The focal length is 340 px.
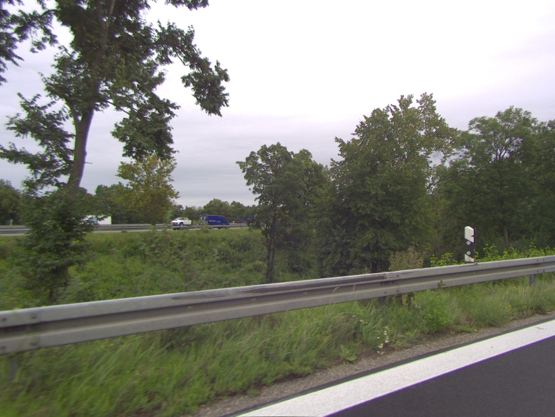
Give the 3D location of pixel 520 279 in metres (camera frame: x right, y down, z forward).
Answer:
(5.03, 1.41, 7.01)

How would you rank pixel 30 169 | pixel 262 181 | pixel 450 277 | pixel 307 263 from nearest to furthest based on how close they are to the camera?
pixel 450 277
pixel 30 169
pixel 262 181
pixel 307 263

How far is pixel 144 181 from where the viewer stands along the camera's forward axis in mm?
37706

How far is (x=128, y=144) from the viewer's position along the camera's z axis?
808 cm

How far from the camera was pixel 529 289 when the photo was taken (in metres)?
5.93

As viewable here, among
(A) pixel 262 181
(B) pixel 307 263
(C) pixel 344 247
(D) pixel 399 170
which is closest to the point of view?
(D) pixel 399 170

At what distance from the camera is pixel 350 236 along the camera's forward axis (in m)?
20.7

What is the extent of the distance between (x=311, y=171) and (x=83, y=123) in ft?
118

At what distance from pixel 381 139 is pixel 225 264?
24.7 m

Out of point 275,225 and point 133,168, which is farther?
point 133,168

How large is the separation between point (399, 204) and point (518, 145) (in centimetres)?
1996

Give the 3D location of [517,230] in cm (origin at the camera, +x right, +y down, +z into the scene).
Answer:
(4089, 354, 5788)

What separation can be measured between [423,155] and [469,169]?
1527cm

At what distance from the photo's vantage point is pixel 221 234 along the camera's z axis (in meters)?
47.3

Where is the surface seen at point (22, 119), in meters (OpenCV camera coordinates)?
(-6.19, -2.09, 8.37)

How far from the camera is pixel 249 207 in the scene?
32398 millimetres

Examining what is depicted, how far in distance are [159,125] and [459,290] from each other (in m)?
7.32

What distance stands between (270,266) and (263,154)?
38.3ft

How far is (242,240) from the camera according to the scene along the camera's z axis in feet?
151

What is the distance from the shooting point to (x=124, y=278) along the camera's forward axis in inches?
1184

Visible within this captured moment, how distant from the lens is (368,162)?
21037 millimetres

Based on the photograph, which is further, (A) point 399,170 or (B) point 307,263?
(B) point 307,263

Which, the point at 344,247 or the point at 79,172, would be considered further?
the point at 344,247
